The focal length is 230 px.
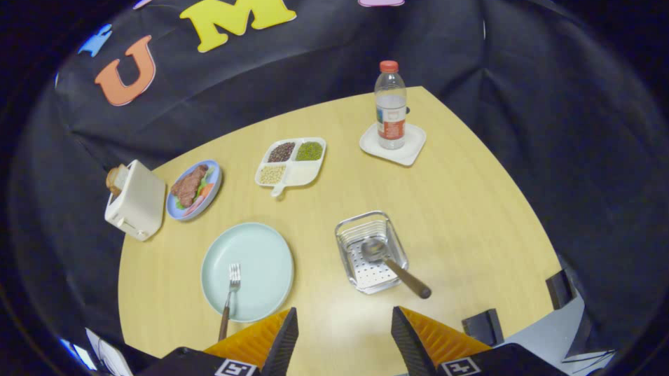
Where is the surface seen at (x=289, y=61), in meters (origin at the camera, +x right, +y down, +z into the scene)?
(-0.167, -0.523, 0.674)

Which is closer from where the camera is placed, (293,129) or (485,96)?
(293,129)

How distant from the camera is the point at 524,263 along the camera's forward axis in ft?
0.830

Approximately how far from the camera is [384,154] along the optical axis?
1.538ft

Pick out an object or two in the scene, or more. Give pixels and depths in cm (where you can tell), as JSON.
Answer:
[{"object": "wire cutlery holder", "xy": [373, 275]}, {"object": "white square coaster", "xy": [393, 145], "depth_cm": 46.2}, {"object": "light wooden table", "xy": [455, 208], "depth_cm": 35.7}, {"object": "pale green plate", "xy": [259, 260], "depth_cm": 37.1}, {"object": "white divided dish", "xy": [291, 162], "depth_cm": 50.6}, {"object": "clear water bottle", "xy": [389, 106]}]

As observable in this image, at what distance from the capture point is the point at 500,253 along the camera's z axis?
0.280 metres

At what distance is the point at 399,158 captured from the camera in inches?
17.72

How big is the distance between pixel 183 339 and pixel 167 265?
217mm

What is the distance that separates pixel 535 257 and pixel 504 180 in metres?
0.191

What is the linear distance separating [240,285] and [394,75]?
1.668ft

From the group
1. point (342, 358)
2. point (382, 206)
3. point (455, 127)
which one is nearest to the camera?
point (342, 358)

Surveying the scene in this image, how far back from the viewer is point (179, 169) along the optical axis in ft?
2.228

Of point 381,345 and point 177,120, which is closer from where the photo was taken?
point 381,345

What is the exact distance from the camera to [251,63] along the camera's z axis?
2.107ft

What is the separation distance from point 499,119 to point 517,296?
0.820m

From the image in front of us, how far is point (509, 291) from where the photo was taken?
23.3cm

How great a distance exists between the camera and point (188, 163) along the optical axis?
0.683m

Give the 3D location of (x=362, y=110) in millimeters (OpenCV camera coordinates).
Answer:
(77, -260, 621)
